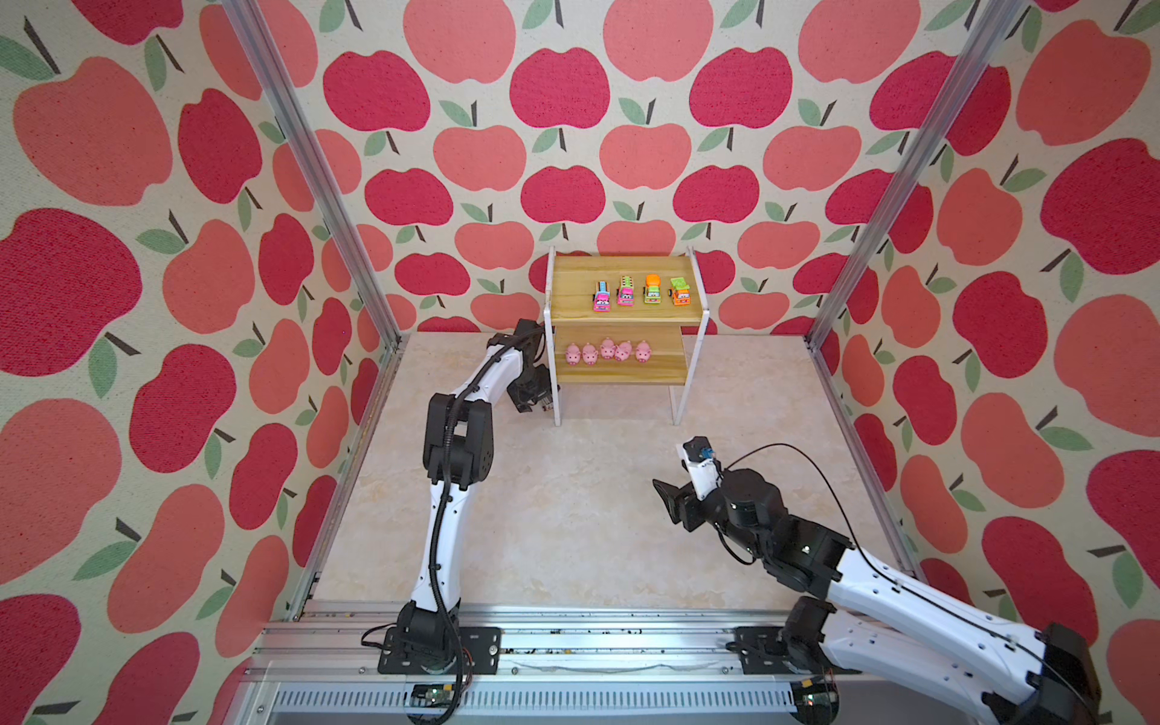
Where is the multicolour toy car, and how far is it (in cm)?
(679, 291), 80.8 cm
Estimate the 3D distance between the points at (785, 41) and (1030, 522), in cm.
87.1
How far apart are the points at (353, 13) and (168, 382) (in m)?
0.648
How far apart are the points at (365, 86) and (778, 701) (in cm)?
127.1
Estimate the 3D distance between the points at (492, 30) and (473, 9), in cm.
3.8
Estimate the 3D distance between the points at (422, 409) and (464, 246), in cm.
40.8
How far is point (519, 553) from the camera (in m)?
0.860
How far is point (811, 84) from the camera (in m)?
0.817
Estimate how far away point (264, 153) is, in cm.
77.1
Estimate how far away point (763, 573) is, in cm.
83.6
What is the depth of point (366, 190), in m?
0.952
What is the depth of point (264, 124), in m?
0.782
